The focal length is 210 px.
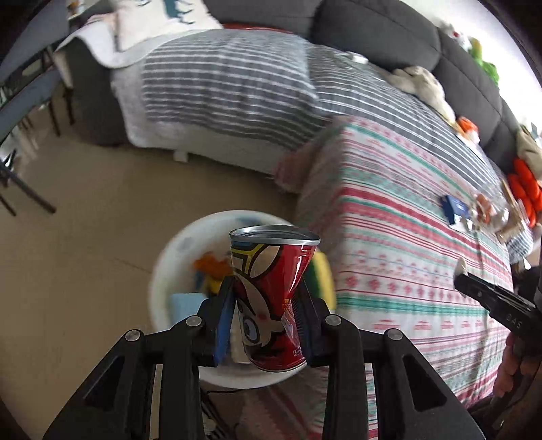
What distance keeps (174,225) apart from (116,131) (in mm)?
405

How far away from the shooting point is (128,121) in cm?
45.0

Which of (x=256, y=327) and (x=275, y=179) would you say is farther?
(x=275, y=179)

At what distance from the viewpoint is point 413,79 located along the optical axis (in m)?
0.428

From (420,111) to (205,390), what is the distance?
88.3cm

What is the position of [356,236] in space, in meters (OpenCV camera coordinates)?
(0.108, 0.011, 0.232)

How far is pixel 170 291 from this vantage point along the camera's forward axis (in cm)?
20.0

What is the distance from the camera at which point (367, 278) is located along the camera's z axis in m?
0.208

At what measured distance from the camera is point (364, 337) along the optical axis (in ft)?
0.224

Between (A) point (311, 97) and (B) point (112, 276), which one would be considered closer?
(A) point (311, 97)

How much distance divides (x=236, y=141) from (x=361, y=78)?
370mm

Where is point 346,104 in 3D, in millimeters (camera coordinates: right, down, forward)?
(170, -258, 359)

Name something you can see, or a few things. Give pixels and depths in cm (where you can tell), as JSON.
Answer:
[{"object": "crushed red can", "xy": [271, 297], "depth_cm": 9.4}, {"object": "white bin", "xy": [169, 270], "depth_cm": 19.9}, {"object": "floor", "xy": [84, 237]}]

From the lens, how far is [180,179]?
584 millimetres

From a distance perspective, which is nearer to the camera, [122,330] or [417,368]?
[417,368]

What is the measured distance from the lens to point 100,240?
1.482 feet

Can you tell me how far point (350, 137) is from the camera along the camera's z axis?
31.8cm

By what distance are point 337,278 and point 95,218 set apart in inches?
25.64
